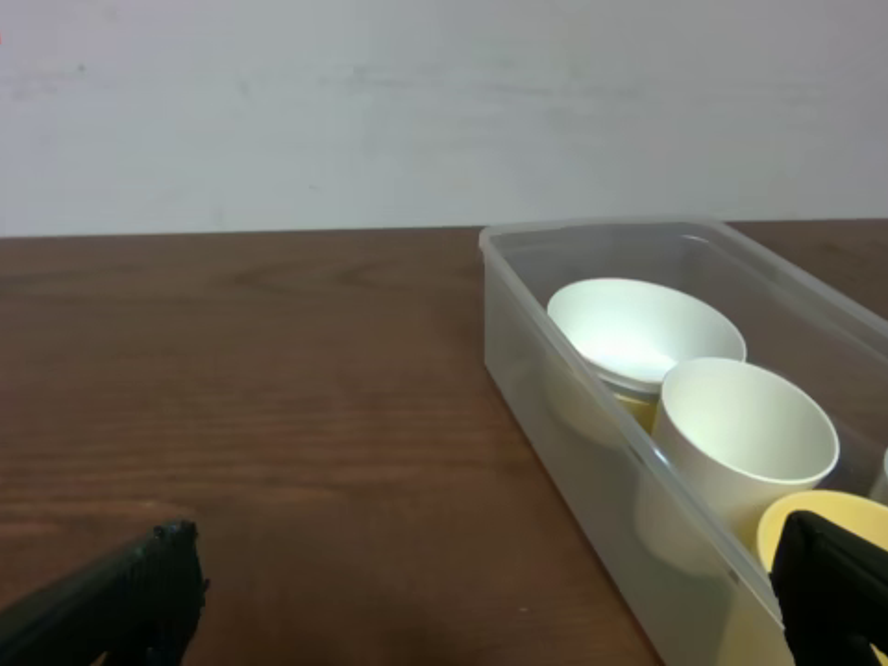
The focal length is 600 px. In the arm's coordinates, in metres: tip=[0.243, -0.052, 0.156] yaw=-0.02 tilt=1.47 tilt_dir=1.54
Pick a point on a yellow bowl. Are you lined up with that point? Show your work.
Yellow bowl: at (851, 511)
Where the gripper would land if lowered vertically: below the image
Offset right in the image ≈ 0.145 m
Offset up in the image ≈ 0.087 m
Image right, in the arm's axes = (cos(yaw), sin(yaw)) = (cos(-0.02), sin(-0.02)) = (1.000, -0.020)
Image up, in the arm's axes = (-sin(yaw), cos(yaw)) = (0.020, 1.000)
Move = offset right × image right + offset up × image up = 0.145 × (1.000, -0.020) + 0.087 × (0.020, 1.000) = (0.147, 0.084) m
Goal = tip + move = (0.243, -0.052) + (0.147, 0.084) = (0.390, 0.032) m
Length of the move = √(0.147² + 0.084²) = 0.169 m
Lined up (within 0.02 m)? 0.169 ≥ 0.02, so no
